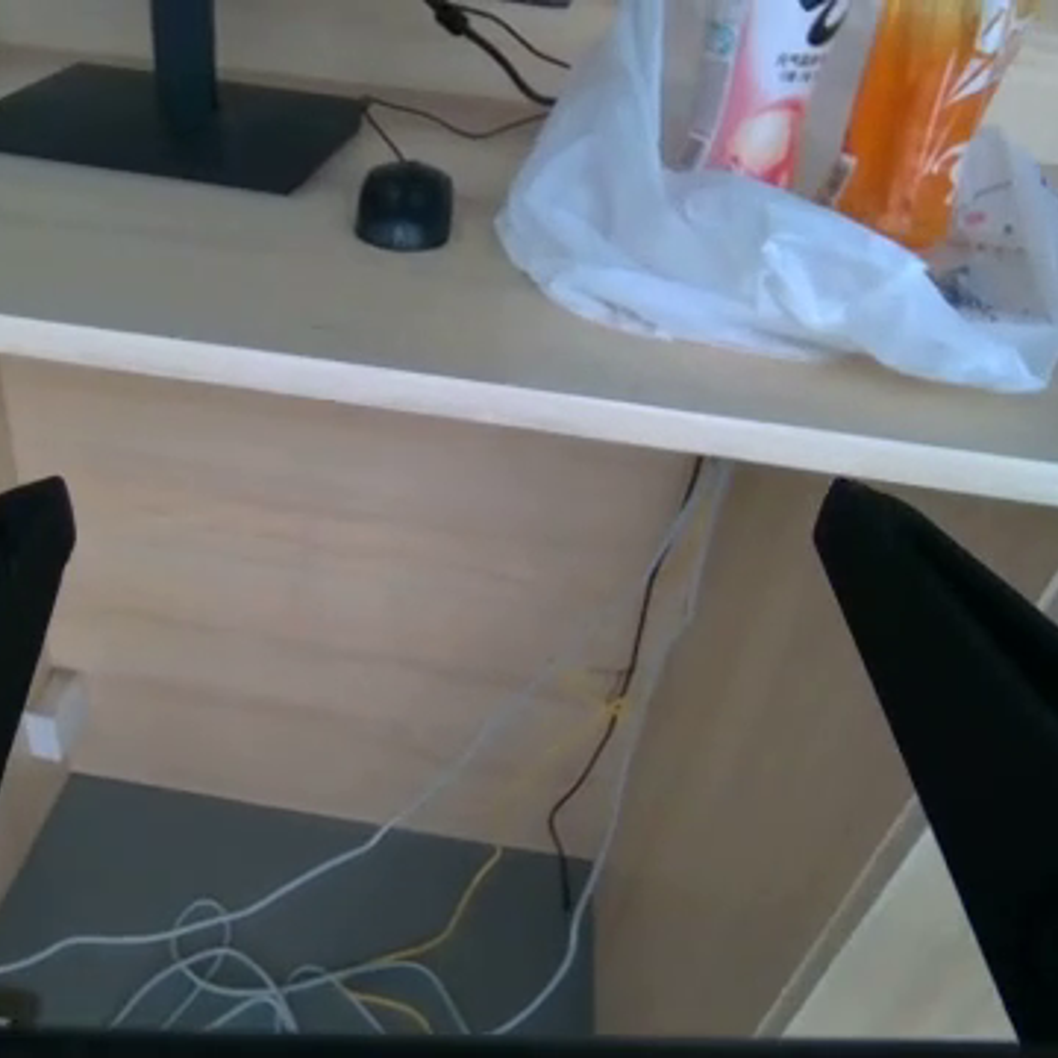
the black computer mouse_width (millimeters): 49
the translucent white plastic shopping bag seen at (x=686, y=254) to the black computer mouse seen at (x=404, y=207) dist (millimeters): 159
the translucent white plastic shopping bag observed depth (millimeters): 428
